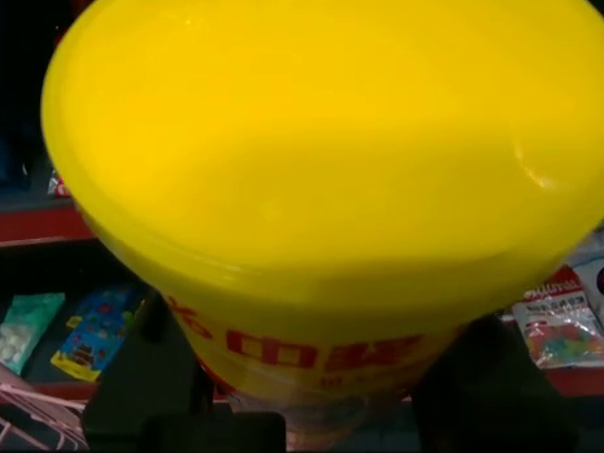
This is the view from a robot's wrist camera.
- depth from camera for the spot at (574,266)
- 75.7cm
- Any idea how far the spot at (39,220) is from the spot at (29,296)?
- 56.6cm
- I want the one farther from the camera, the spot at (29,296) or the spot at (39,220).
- the spot at (29,296)
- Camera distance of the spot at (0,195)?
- 54.0cm
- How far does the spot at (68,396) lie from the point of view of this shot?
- 77.0cm
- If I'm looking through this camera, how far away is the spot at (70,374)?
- 78.7cm
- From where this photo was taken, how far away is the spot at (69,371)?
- 78.5cm
